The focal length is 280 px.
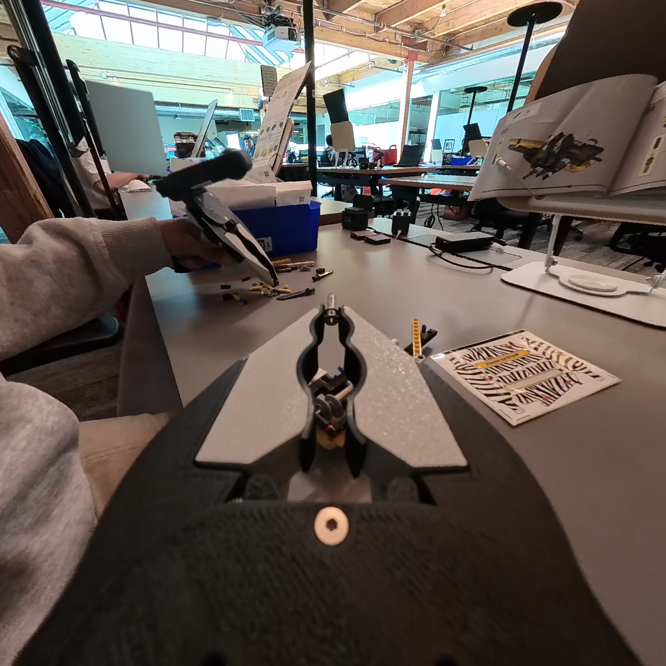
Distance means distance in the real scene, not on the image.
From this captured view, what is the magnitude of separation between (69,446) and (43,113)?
2.574 ft

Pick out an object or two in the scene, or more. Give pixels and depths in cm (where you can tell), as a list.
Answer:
- striped sticker sheet [522,371]: 28.7 cm
- short grey pin [331,301]
- blue bin [284,227]: 59.4 cm
- stand [595,283]: 45.1 cm

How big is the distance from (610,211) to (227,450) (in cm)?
49.4

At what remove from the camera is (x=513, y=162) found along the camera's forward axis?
0.41 meters

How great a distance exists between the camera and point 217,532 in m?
0.05

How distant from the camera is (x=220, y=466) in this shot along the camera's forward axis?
64 millimetres

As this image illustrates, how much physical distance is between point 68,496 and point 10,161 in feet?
6.02

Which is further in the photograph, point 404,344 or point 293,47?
point 293,47

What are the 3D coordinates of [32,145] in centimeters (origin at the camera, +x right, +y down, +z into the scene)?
(-176.8, -110.3, 164.3)

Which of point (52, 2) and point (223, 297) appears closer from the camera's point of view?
point (223, 297)

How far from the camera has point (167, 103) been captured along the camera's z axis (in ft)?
16.28

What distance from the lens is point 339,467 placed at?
0.658 feet

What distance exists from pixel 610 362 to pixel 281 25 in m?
7.06

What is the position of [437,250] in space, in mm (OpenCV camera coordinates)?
(234, -185, 625)

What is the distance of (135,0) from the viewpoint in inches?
157.62

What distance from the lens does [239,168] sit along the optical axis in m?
0.35

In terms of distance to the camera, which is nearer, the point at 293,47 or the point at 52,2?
the point at 52,2

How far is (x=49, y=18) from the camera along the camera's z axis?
4006 mm
